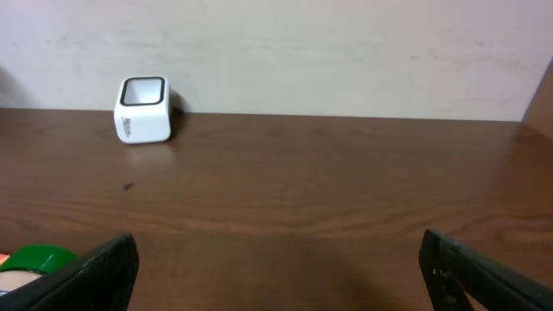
1. If this were one lens of a stereo pair, which would show the smaller disparity between left and right images: the white barcode scanner or the green-lidded jar?
the white barcode scanner
2. Moving straight from the camera at a steady speed, which of the white barcode scanner or the green-lidded jar would be reached sooner?
the green-lidded jar
3. Compared with the white barcode scanner, does the green-lidded jar have more room between it and the photo's bottom edge?
no
